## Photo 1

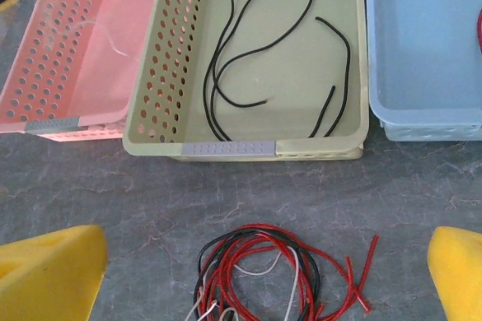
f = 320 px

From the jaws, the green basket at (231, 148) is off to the left as seen in the photo.
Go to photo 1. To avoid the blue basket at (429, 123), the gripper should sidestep left.
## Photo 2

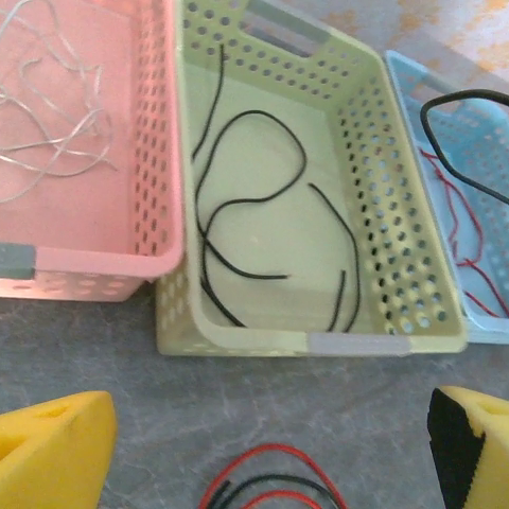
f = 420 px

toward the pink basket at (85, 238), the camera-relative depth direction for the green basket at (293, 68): closer
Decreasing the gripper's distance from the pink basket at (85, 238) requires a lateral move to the left.
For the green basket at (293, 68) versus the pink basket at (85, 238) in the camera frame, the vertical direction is up.
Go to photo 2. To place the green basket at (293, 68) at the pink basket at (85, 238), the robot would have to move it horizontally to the left in the image.
